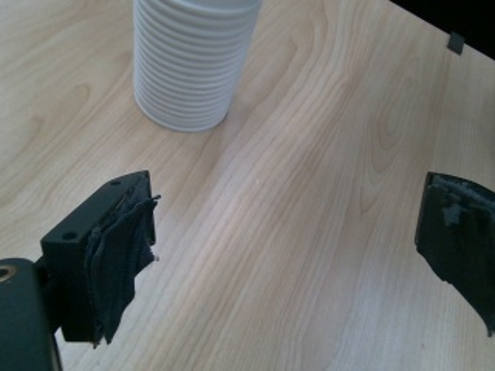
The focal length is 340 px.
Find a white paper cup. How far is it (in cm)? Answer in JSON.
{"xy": [191, 33], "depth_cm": 17.9}
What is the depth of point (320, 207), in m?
0.243
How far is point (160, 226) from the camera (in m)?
0.203
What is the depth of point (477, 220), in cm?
6.3
